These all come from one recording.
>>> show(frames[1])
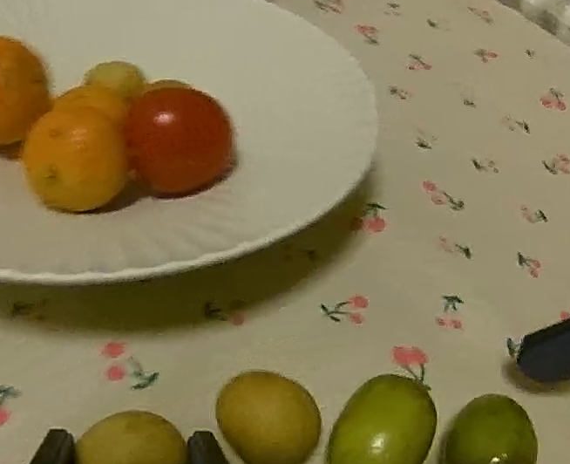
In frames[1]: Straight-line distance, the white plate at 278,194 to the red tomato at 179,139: 37 millimeters.
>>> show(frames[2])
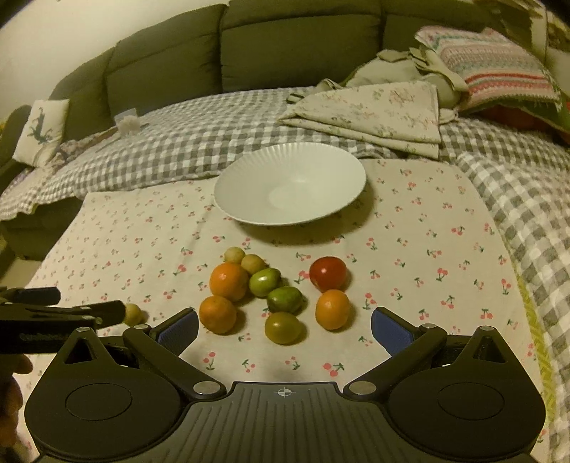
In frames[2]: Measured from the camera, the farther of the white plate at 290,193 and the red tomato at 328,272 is the white plate.
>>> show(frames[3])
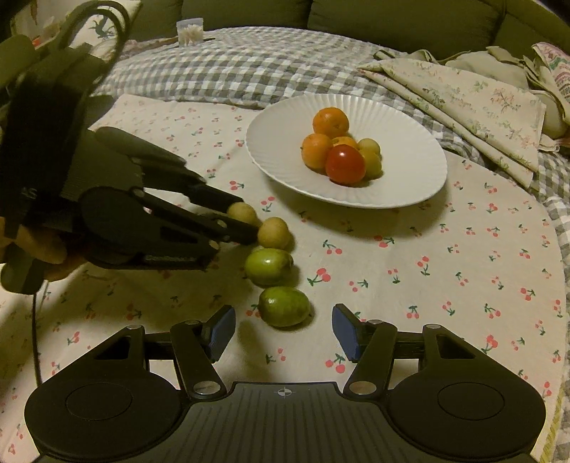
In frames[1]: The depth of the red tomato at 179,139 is 211 millimeters.
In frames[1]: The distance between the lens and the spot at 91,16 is 290 millimeters.
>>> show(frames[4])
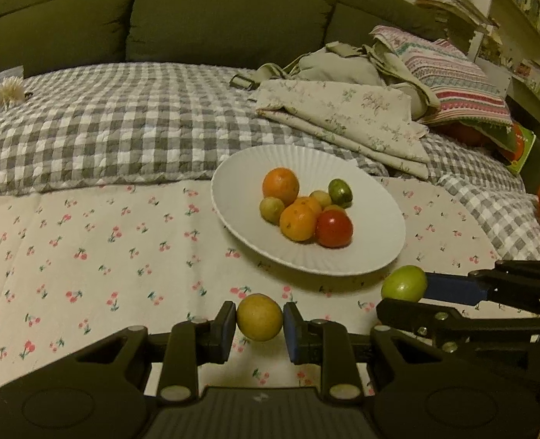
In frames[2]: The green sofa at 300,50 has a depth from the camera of 698 millimeters.
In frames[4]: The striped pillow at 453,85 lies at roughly 509 millimeters from the camera.
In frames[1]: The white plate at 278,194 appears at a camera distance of 211 millimeters.
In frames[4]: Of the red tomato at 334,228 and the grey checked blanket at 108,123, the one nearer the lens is the red tomato.
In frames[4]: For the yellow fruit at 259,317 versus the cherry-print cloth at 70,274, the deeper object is the cherry-print cloth.
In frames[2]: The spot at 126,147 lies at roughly 522 millimeters from the camera.
